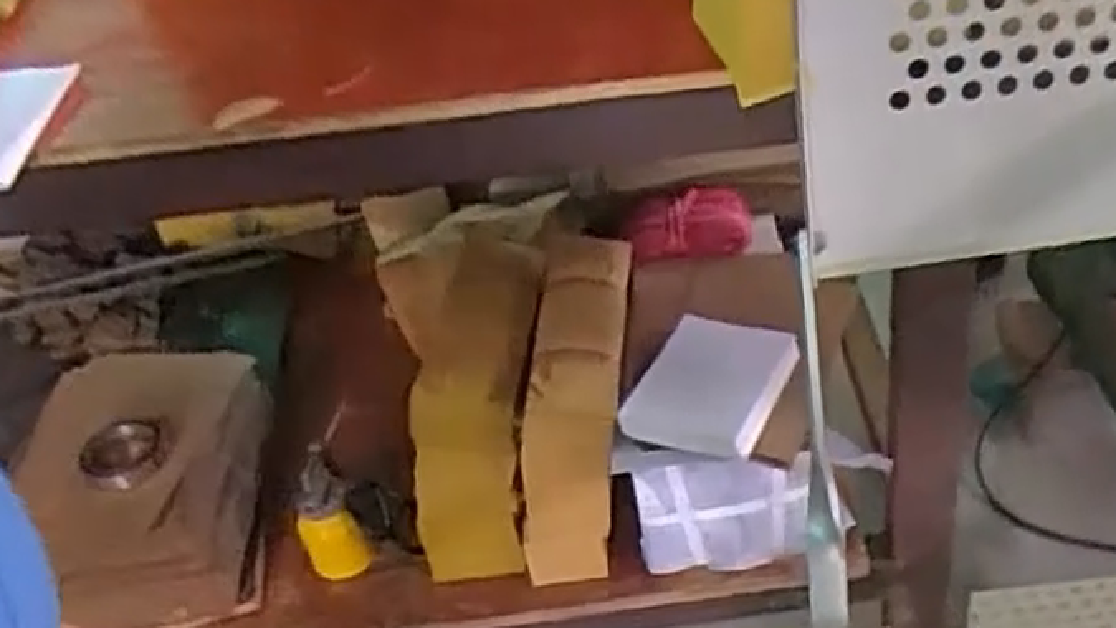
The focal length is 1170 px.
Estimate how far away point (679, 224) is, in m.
1.225
